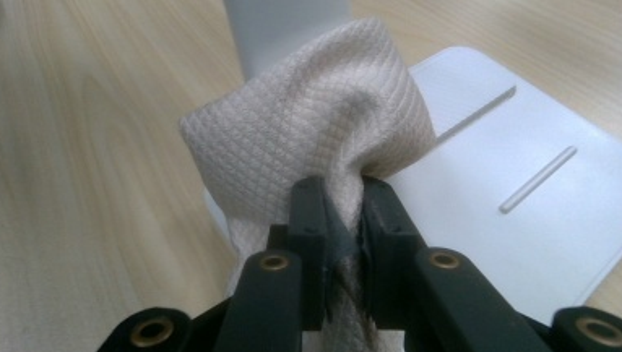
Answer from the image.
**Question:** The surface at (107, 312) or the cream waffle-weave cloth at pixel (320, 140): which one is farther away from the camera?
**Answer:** the surface at (107, 312)

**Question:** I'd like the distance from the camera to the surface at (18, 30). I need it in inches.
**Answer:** 9.1 in

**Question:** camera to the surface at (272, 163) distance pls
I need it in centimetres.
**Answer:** 9.5 cm

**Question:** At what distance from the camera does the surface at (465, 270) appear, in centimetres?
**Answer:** 6.6 cm

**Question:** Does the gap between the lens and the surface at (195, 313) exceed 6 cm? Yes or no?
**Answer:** yes

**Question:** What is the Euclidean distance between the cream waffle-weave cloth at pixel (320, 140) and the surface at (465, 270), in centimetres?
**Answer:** 4.6 cm

